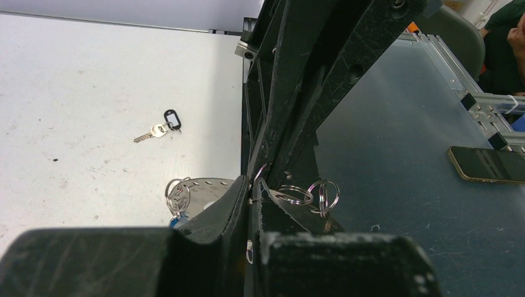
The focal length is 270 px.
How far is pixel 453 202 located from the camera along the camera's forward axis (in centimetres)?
44.3

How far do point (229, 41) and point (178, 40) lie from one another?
0.397ft

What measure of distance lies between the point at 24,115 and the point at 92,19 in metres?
0.380

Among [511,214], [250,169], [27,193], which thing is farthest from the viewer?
[511,214]

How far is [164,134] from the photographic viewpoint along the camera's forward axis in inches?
17.98

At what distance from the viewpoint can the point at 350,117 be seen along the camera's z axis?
53.8 centimetres

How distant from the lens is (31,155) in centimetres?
40.3

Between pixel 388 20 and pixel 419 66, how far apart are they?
2.267 feet

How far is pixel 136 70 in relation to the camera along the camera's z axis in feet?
1.799

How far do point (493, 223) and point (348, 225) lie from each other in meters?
0.250

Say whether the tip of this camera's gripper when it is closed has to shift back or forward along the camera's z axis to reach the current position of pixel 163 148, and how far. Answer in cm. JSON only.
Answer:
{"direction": "forward", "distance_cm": 28.9}

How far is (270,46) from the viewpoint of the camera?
0.531 feet

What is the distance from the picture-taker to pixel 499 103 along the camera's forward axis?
59.5 centimetres

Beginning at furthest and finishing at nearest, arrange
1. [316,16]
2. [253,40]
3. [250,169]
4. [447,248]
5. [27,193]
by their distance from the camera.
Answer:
1. [447,248]
2. [27,193]
3. [253,40]
4. [250,169]
5. [316,16]

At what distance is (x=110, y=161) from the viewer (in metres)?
0.412

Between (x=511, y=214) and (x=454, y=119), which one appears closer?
(x=511, y=214)

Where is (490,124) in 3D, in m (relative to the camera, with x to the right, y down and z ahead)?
(0.506, -0.061, 0.583)

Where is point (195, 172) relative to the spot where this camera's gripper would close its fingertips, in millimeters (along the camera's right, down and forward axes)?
(-97, 14, 271)

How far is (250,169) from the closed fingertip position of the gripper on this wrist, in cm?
1.0

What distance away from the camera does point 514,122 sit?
23.26 inches

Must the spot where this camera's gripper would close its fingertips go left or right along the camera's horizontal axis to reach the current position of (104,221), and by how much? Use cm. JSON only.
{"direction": "left", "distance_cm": 20.5}

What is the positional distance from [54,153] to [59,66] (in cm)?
22.7

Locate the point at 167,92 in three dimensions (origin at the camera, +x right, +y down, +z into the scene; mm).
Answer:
(-182, -115, 519)

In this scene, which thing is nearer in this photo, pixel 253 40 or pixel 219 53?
pixel 253 40

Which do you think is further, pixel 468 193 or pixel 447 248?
pixel 468 193

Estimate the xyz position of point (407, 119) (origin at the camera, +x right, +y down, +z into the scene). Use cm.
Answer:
(30.6, -6.8, 55.6)

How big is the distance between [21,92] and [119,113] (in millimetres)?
182
